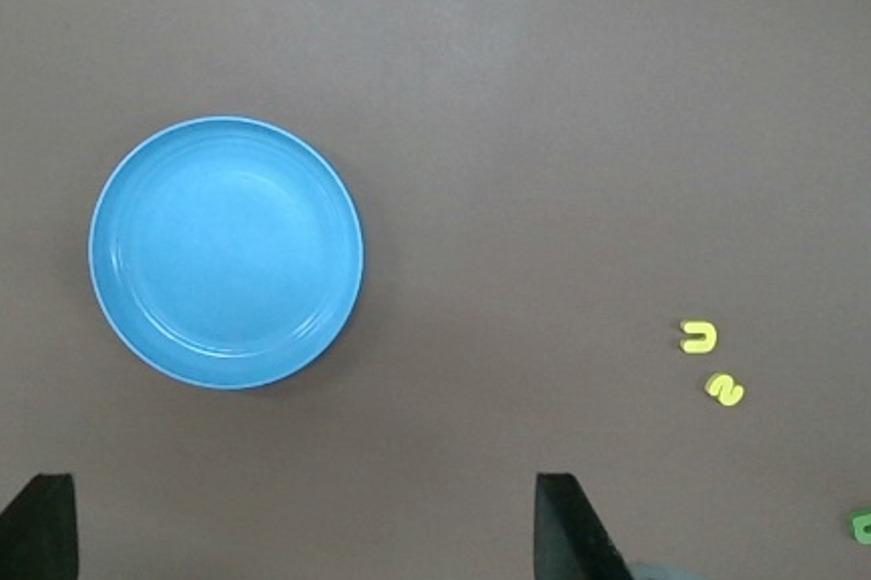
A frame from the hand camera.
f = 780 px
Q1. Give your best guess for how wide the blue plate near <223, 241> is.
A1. 19.8 centimeters.

